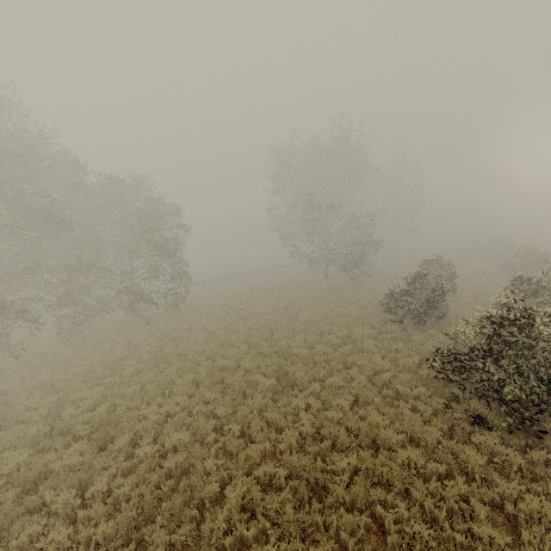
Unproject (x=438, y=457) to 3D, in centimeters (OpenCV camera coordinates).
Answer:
(425, 475, 718)

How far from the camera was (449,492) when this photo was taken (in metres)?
6.12

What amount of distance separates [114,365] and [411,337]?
1532 centimetres

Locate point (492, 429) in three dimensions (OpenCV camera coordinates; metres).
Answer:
(6.34, 4.50, 8.07)

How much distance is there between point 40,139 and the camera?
674 inches

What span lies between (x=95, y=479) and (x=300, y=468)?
550 cm

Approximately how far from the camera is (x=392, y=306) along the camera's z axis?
653 inches

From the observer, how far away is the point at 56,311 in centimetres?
1817

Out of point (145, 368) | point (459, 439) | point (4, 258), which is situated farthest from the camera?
point (4, 258)

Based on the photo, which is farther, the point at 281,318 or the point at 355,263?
the point at 355,263

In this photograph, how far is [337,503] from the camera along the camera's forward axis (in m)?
6.27

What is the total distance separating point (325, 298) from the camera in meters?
25.4

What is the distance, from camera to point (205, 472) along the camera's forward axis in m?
7.45

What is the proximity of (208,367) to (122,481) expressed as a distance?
6.62 metres

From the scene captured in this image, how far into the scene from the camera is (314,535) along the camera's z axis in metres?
5.68

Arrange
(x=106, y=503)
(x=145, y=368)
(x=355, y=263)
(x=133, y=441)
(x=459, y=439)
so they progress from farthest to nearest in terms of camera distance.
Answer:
(x=355, y=263) > (x=145, y=368) > (x=133, y=441) > (x=459, y=439) > (x=106, y=503)

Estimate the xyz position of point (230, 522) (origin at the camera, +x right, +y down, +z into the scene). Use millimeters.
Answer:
(-994, 5424, 6059)

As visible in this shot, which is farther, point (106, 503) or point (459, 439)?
point (459, 439)

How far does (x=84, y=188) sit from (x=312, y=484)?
20978mm

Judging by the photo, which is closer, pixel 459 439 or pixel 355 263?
pixel 459 439

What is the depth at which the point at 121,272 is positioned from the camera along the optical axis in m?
20.2
